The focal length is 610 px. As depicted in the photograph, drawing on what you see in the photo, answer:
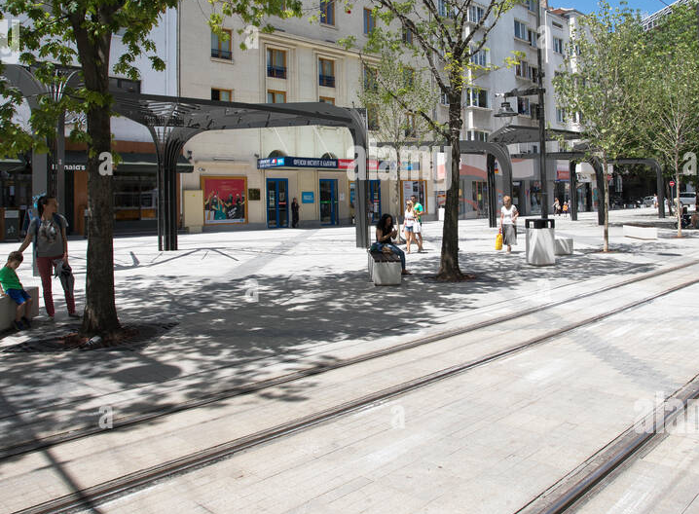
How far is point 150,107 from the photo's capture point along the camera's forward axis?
706 inches

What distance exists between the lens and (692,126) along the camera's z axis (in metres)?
24.9

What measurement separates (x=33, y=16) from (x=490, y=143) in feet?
66.0

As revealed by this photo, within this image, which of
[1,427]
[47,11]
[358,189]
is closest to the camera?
[1,427]

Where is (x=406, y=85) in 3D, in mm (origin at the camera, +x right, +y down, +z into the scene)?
(1433, -4264, 14809)

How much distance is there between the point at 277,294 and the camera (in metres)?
12.0

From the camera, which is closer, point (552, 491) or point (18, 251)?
point (552, 491)

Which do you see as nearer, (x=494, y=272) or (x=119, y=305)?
(x=119, y=305)

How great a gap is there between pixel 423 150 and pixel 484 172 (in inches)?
321

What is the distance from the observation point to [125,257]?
19.9 meters

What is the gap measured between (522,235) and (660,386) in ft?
72.9

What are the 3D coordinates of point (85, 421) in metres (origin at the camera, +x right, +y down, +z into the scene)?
(-2.15, 1.33, 5.37)

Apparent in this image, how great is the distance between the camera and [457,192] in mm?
13283

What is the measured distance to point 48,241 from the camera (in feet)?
31.3

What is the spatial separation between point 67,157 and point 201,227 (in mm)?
7661

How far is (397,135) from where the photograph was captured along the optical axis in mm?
26466

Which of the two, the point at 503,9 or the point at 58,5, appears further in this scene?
the point at 503,9

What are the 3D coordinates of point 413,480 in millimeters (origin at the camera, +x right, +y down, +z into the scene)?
(416, 1397, 3965)

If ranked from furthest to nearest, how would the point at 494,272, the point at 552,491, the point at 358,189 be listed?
the point at 358,189, the point at 494,272, the point at 552,491

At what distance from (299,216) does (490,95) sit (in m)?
20.8

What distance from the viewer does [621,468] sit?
13.1ft

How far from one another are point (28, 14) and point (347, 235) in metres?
22.5

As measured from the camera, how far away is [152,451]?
15.3 ft
